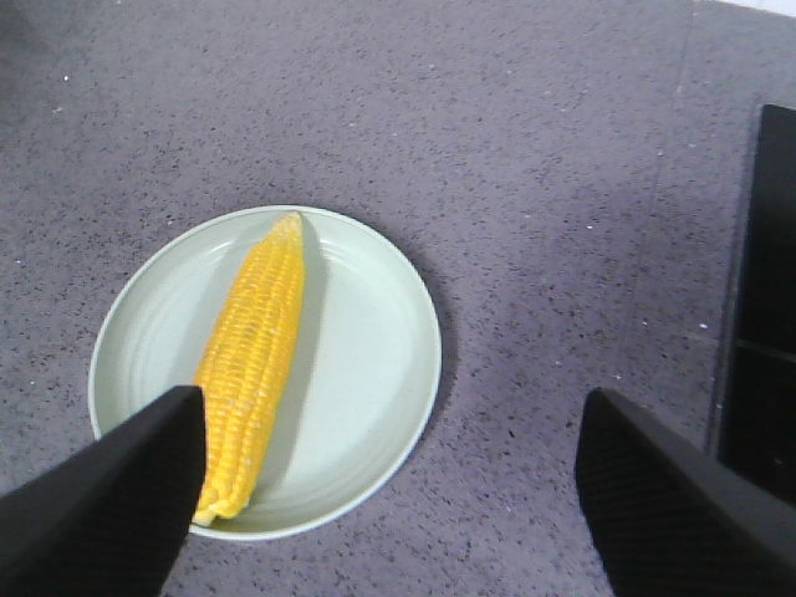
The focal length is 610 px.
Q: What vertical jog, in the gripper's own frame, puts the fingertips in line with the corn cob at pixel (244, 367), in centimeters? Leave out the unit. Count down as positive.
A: 8.7
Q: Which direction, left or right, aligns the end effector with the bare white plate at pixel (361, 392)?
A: left
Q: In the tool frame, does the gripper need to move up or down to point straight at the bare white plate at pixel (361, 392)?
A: down
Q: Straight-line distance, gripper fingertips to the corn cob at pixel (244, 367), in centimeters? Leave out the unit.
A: 21.4
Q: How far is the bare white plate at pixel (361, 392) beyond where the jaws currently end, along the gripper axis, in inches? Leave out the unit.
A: 8.2
